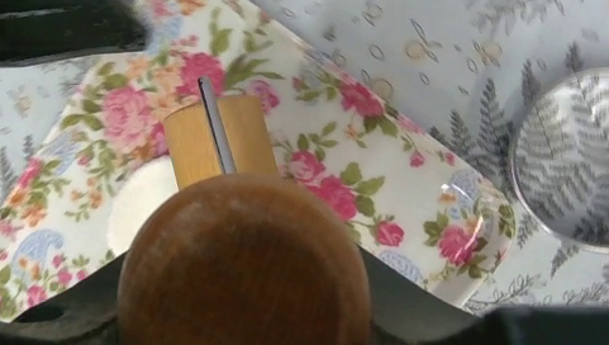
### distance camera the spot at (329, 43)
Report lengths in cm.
26.8 cm.

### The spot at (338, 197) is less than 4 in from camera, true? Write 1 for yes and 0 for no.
0

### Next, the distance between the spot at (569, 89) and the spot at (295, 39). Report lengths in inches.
4.9 in.

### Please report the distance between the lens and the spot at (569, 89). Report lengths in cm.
25.1 cm.

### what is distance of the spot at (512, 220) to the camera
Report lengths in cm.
25.8 cm.

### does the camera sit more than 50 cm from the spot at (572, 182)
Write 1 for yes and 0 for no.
0

